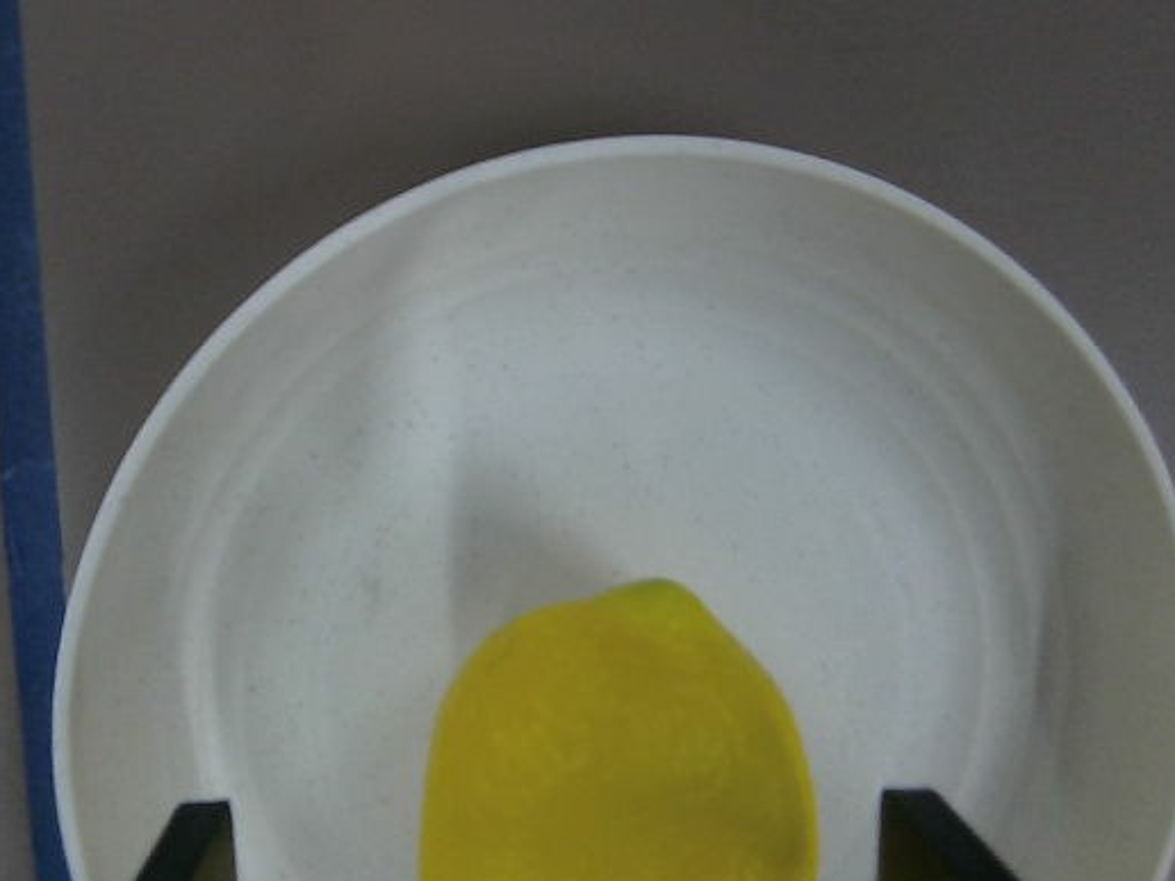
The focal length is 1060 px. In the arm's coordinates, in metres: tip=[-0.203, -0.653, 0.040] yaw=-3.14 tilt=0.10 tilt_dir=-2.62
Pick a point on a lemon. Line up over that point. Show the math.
Lemon: pixel (625, 781)
Spot straight below the gripper: (532, 775)
Offset right in the image: about 0.015 m
Offset up in the image: about -0.001 m
Image right, in the arm's axes = (cos(yaw), sin(yaw)) = (cos(-3.14), sin(-3.14)) = (-1.000, -0.002)
Image up, in the arm's axes = (-sin(yaw), cos(yaw)) = (0.002, -1.000)
Move = offset right * image right + offset up * image up = 0.015 * (-1.000, -0.002) + (-0.001) * (0.002, -1.000) = (-0.015, 0.001) m
Goal = tip + move = (-0.203, -0.653) + (-0.015, 0.001) = (-0.218, -0.652) m
Length of the move = sqrt((-0.015)^2 + 0.001^2) = 0.015 m
Already lined up (within 0.02 m)? 0.015 < 0.02, so yes
